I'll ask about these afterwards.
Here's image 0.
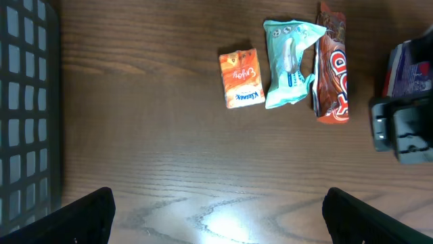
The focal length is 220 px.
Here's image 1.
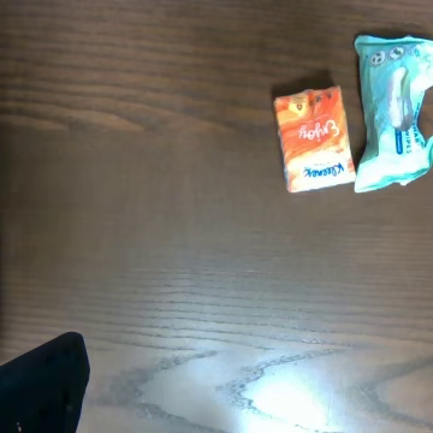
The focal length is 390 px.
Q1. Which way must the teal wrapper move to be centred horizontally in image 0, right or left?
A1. Left.

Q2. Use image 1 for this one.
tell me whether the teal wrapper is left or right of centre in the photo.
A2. Right.

